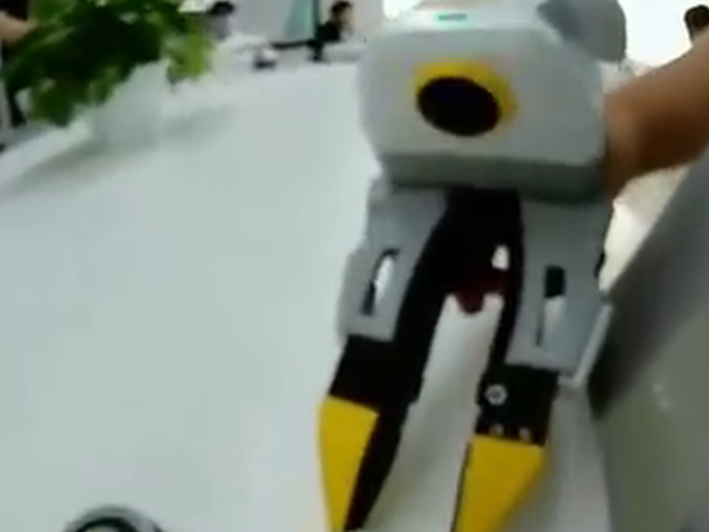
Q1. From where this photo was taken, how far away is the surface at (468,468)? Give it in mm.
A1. 122

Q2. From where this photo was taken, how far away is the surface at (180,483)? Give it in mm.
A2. 162

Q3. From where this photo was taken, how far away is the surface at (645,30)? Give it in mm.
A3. 3935

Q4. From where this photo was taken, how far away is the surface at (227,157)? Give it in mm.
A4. 563

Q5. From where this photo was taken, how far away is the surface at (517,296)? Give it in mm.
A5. 142

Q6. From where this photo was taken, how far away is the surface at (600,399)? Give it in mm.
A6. 225

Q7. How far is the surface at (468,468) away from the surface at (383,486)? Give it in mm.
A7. 43

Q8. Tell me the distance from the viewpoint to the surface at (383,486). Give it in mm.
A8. 153

